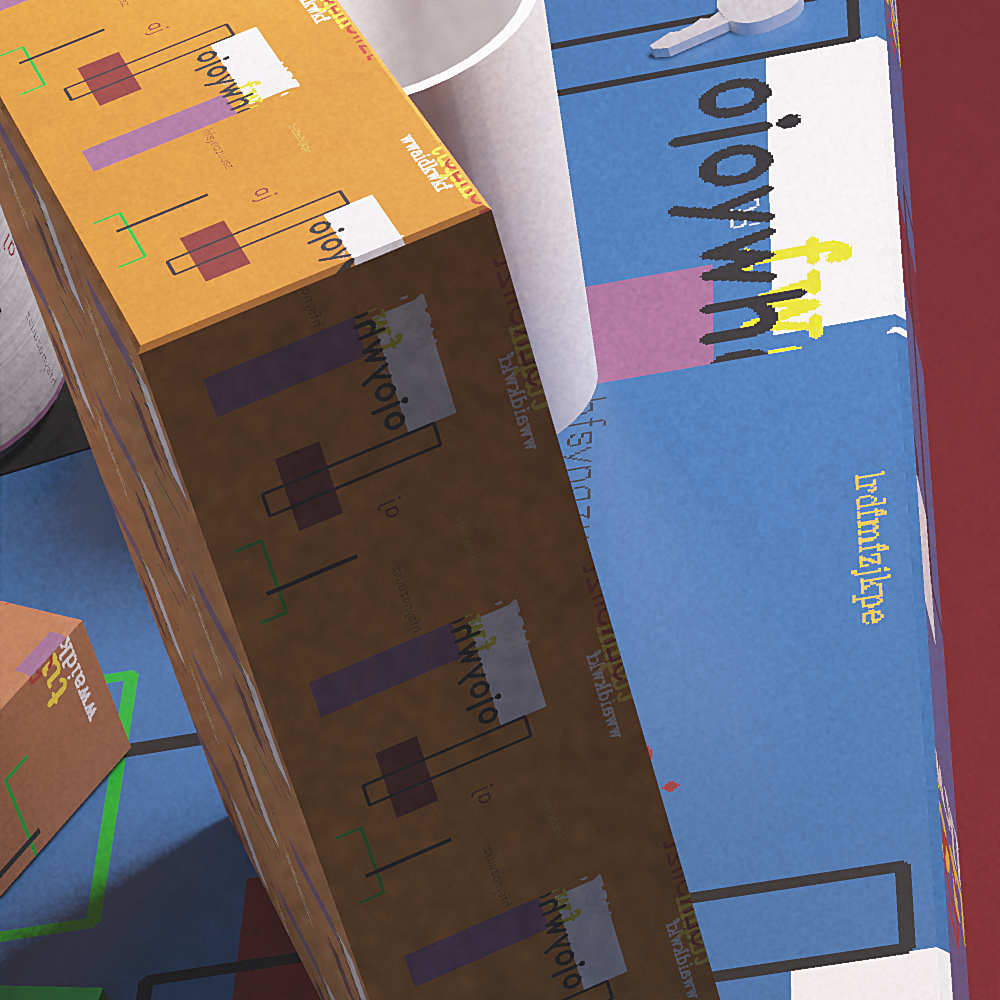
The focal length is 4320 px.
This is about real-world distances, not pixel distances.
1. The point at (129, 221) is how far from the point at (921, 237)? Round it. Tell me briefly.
Just about 169 cm.
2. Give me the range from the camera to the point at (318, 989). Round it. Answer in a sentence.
It's 81 cm away.
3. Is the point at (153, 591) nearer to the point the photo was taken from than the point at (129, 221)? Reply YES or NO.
NO
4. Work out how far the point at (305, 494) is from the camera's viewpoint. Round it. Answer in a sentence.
The depth is 64 cm.
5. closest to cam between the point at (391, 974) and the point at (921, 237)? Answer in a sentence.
The point at (391, 974) is nearer the lens.
